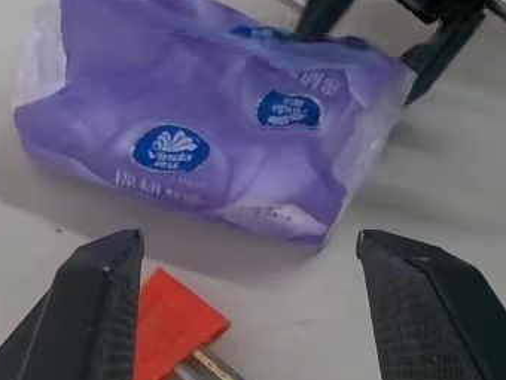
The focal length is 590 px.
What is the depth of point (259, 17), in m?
0.282
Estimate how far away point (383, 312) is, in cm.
9.3
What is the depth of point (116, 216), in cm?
21.0
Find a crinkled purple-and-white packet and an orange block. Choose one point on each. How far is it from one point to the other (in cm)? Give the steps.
Crinkled purple-and-white packet: pixel (157, 94), depth ≈ 20.7 cm
Orange block: pixel (179, 325), depth ≈ 18.1 cm
Offset in the image plane ≈ 7.6 cm
Depth offset = 20.7 − 18.1 = 2.6 cm
Distance = √(offset in the image plane² + depth offset²) = √(7.6² + 2.6²) = 8.0 cm
